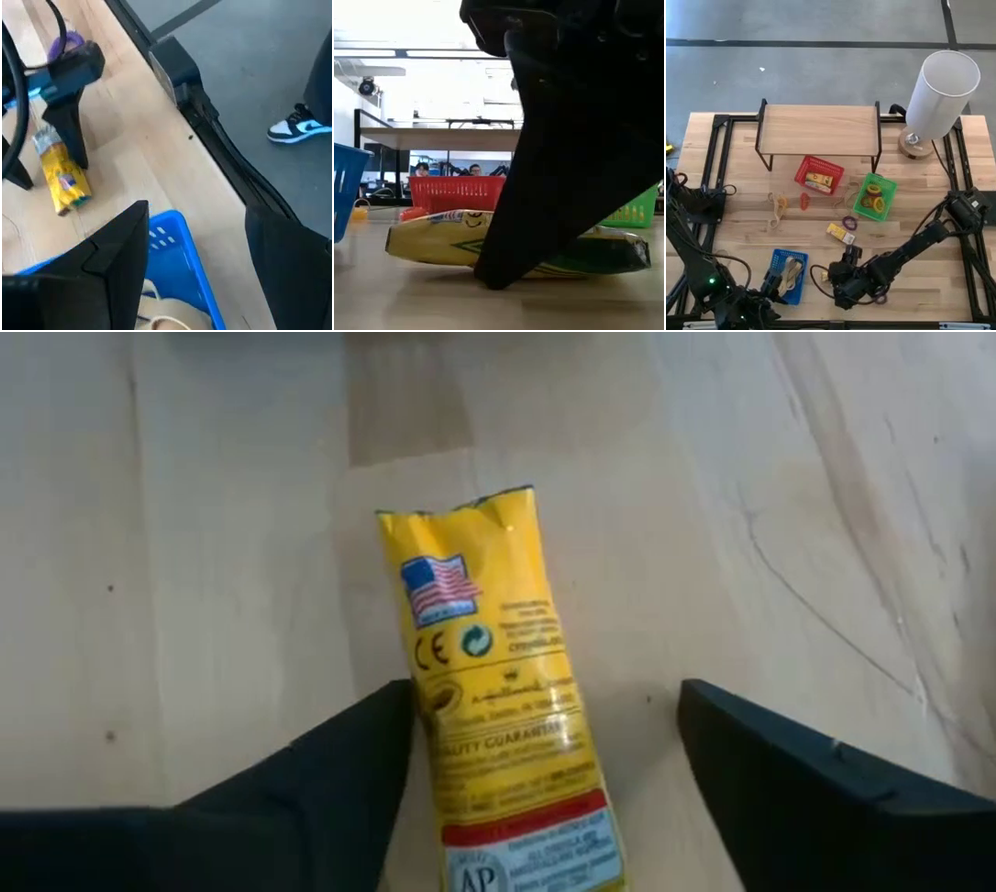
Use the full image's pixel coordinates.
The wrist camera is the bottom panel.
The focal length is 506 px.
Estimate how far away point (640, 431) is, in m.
0.121
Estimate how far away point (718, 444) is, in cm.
12.1
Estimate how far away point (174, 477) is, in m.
0.118
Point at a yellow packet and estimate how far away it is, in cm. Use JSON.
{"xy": [500, 706], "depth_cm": 8.6}
